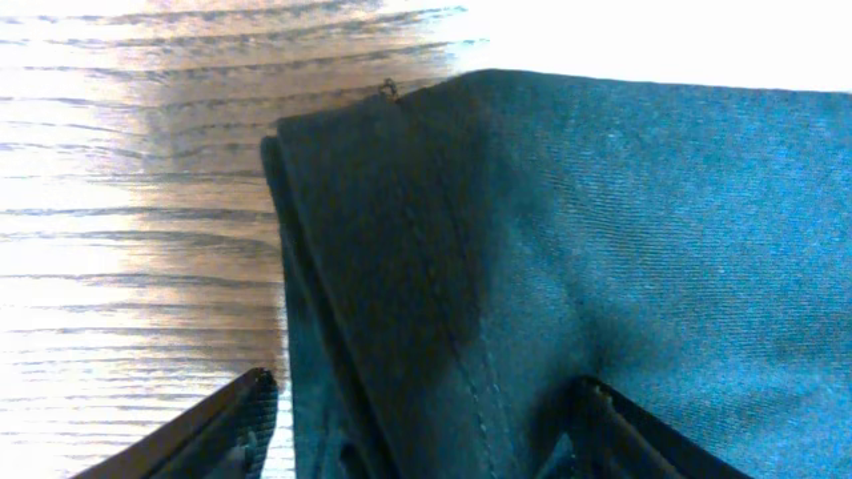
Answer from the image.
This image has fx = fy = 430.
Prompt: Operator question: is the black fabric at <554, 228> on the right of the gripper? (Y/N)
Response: Y

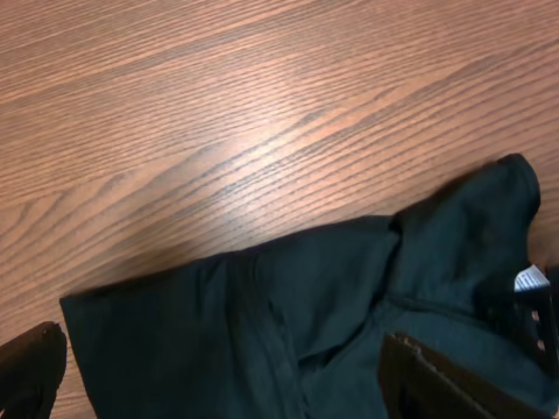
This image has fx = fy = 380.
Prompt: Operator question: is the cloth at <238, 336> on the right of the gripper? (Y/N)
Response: Y

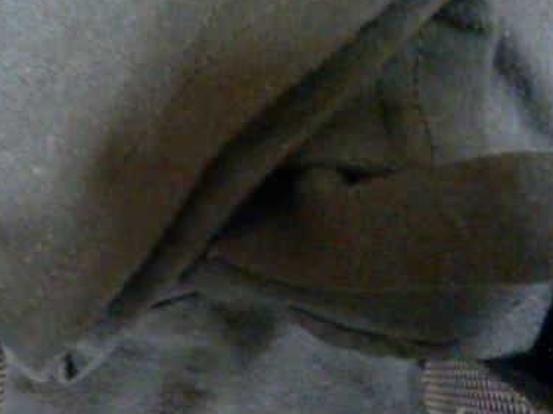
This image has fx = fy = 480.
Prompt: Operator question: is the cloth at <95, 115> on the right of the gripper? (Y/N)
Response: N

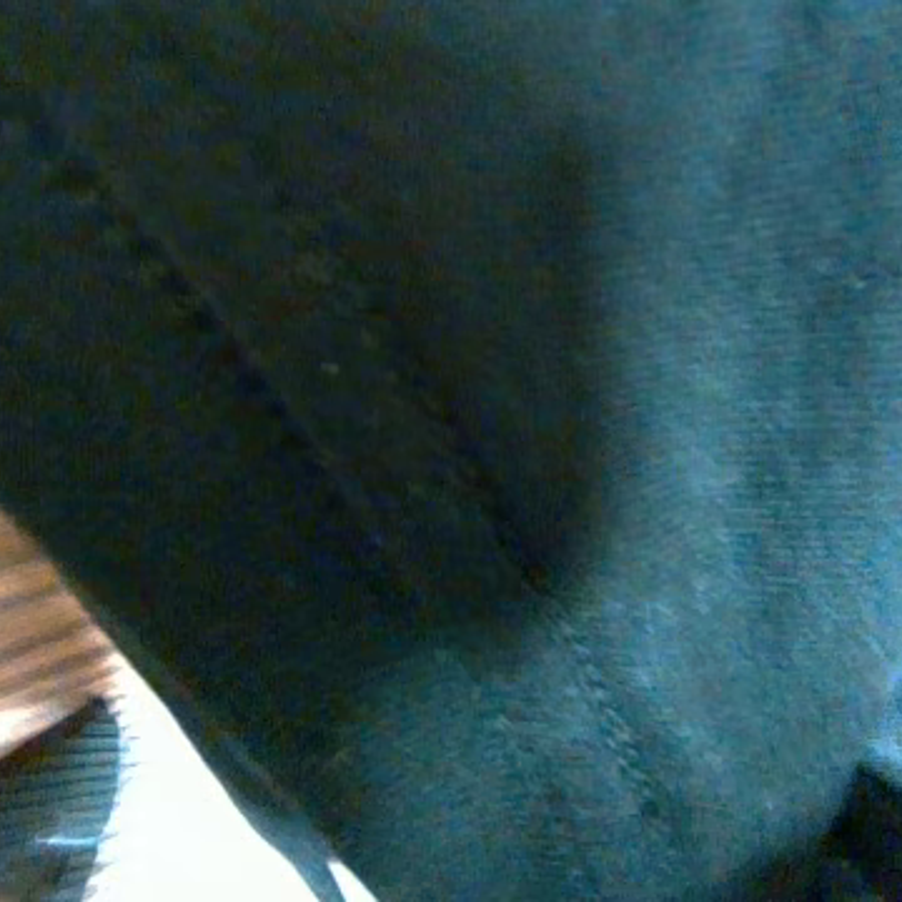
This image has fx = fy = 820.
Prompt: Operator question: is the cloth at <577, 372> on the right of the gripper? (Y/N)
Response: Y

